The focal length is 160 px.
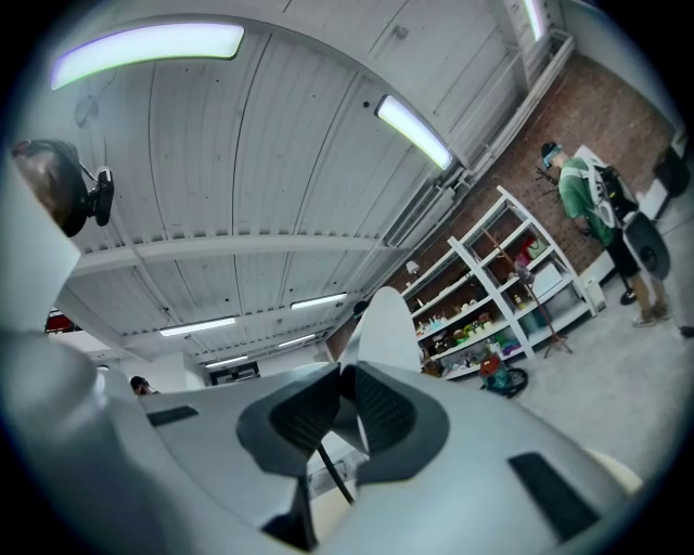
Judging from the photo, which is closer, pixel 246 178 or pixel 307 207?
pixel 246 178

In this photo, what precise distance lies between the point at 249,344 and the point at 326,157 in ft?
15.516

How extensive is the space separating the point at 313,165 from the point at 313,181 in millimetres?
174

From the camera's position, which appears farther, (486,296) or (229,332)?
(229,332)

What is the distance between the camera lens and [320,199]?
1726 millimetres

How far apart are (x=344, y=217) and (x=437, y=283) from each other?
2093mm

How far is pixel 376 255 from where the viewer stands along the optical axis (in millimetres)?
3404

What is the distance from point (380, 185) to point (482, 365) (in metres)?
2.501

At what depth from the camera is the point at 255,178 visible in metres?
1.192

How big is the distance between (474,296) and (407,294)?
3.820ft

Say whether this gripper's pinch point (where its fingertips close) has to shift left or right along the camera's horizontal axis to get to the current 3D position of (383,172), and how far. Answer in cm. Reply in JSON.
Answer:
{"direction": "right", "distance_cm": 39.2}

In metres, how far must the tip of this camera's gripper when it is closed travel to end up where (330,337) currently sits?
5.587

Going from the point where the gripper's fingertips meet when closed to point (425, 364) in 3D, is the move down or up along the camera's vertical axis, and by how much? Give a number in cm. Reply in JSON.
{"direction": "down", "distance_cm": 139.9}

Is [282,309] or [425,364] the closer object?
[425,364]

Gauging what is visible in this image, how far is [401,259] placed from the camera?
3.458 m

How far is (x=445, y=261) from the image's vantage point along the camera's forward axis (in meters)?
2.324

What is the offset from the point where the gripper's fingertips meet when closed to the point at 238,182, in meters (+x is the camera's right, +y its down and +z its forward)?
(-1.001, -0.934, 1.031)

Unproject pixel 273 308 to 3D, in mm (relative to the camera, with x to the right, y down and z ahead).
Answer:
(-1682, 575, 3294)

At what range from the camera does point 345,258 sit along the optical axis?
9.836 ft

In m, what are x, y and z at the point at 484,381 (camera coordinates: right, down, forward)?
(1.451, 1.089, 1.321)

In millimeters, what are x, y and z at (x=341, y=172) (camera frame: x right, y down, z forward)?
(-113, -1159, 1538)

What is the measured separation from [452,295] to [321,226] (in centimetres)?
242.8

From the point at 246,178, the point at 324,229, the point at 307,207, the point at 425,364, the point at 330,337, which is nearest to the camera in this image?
the point at 246,178

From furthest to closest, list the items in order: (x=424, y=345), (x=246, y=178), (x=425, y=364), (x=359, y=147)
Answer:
1. (x=424, y=345)
2. (x=425, y=364)
3. (x=359, y=147)
4. (x=246, y=178)

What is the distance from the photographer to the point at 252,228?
1594 millimetres

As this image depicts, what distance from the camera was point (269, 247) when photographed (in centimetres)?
171.7

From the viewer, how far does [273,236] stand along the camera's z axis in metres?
1.781
